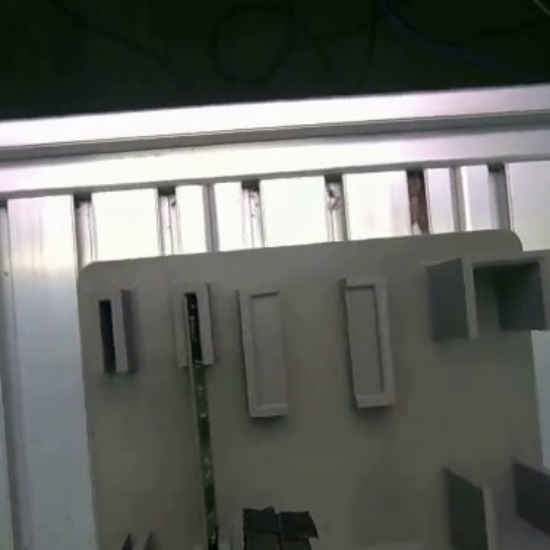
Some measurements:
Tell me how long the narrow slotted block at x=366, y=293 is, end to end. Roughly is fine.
2 inches
